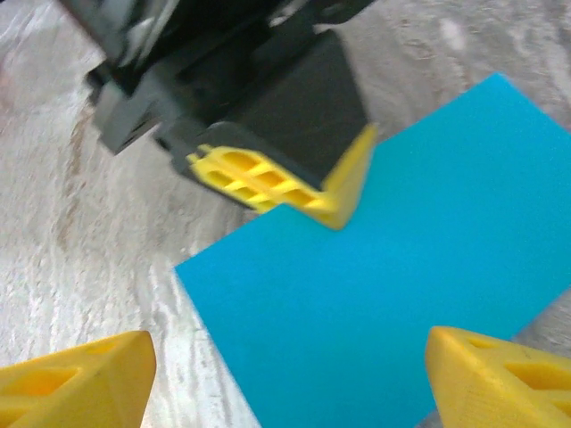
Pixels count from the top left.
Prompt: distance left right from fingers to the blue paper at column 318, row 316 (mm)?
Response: It's 10 mm to the right.

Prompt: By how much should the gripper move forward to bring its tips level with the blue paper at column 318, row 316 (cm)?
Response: 2.7 cm in the pointing direction.

